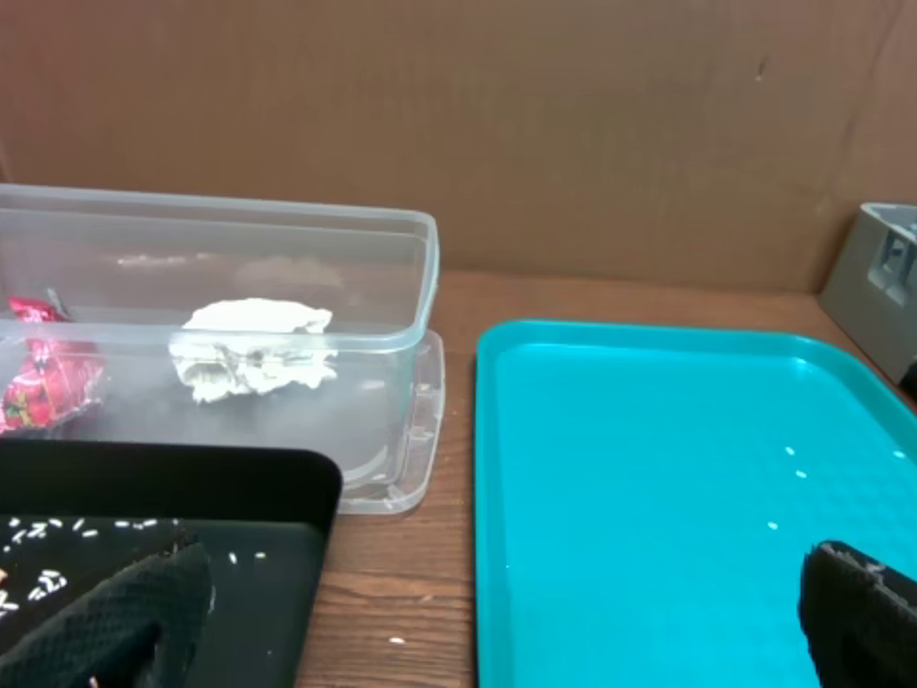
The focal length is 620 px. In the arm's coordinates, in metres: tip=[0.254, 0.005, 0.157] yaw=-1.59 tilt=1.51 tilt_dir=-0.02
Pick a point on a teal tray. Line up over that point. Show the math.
Teal tray: at (694, 450)
Where the gripper would land: below the image
Offset right in the image ~ 0.135 m
Offset up in the image ~ 0.243 m
Image right, in the arm's axes = (cos(yaw), sin(yaw)) = (cos(-1.59), sin(-1.59)) = (-0.019, -1.000)
Image up, in the arm's axes = (-sin(yaw), cos(yaw)) = (1.000, -0.019)
Move = offset right * image right + offset up * image up = 0.135 * (-0.019, -1.000) + 0.243 * (1.000, -0.019) = (0.240, -0.140) m
Target = tip + move = (0.254, 0.005) + (0.240, -0.140) = (0.494, -0.135) m
Length of the move = sqrt(0.240**2 + (-0.140)**2) = 0.278 m
Lined up before the move (within 0.02 m)? 0.278 >= 0.02, so no
